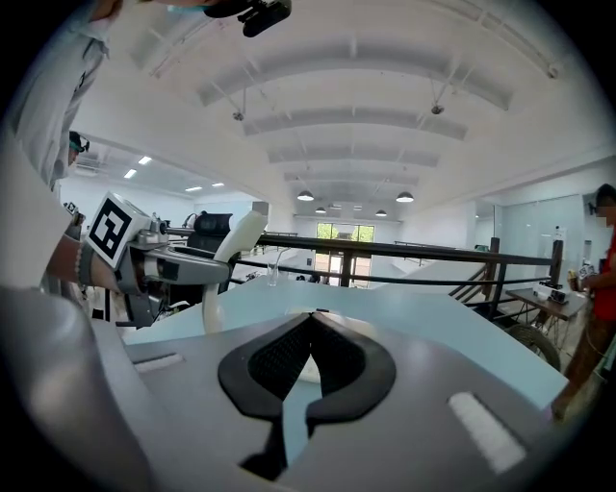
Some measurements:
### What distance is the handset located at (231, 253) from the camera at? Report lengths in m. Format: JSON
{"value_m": 0.17}

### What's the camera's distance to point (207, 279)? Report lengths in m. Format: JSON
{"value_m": 0.15}

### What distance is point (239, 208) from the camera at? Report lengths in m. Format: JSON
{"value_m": 5.27}

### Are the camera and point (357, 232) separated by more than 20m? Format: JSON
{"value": false}

